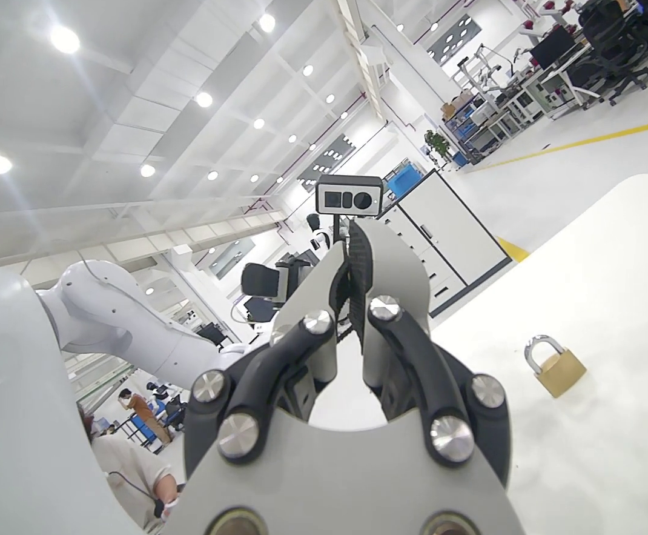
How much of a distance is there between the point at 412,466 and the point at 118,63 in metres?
4.440

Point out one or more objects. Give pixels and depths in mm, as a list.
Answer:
- brass padlock [555,367]: 276 mm
- white table [641,274]: 293 mm

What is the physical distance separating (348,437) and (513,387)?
356 millimetres

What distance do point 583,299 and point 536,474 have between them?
0.220 m

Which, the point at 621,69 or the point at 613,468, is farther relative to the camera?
the point at 621,69

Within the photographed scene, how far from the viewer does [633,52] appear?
8.590 ft

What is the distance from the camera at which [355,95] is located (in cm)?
644.1

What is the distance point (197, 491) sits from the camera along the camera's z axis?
6.4 cm

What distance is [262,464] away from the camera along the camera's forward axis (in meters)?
0.068

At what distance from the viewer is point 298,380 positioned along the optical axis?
0.091 m

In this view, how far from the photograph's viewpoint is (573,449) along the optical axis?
235 mm

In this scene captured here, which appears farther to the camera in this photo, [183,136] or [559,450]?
[183,136]

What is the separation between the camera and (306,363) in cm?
9.3

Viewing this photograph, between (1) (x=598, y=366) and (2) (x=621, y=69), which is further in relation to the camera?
(2) (x=621, y=69)

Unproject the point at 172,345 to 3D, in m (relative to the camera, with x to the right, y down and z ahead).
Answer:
(-0.260, 0.133, 0.516)

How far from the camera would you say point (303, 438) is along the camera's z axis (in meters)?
0.072

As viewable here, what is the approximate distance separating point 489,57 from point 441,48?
41.87 inches

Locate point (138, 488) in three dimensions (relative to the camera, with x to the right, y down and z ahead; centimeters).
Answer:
(-77.7, 92.8, 123.8)
